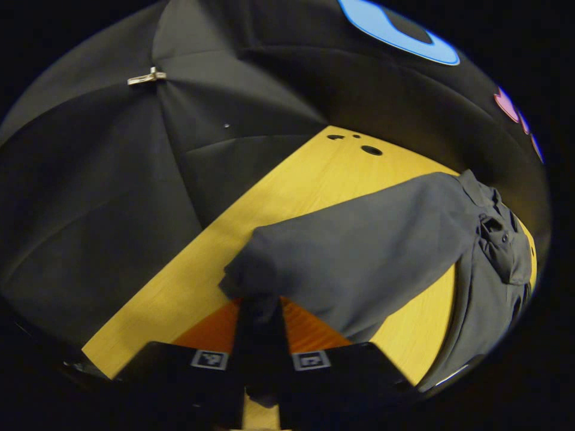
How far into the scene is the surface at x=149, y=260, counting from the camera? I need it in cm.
47.5 cm
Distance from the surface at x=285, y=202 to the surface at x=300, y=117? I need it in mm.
409 mm
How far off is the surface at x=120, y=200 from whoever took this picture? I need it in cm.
34.8 cm
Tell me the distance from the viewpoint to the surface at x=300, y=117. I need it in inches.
19.9 in
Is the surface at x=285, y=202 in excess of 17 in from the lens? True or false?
false
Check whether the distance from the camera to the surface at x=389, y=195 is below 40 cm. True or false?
true
